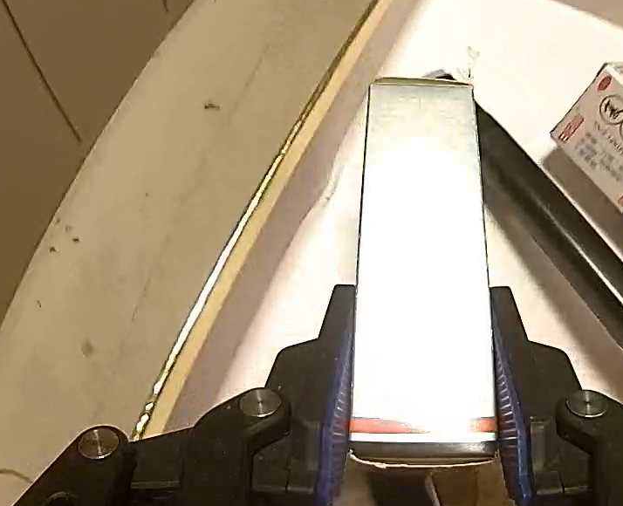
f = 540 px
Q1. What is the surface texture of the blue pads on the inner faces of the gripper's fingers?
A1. The blue pads have a ridged texture.

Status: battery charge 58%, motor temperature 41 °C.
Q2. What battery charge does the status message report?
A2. The status message reports a battery charge of 58%.

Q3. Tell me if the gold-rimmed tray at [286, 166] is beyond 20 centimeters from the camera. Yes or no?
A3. No

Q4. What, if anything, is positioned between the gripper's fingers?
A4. A long, pale, shiny carton

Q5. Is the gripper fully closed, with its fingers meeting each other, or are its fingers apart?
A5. The gripper's fingers are apart.

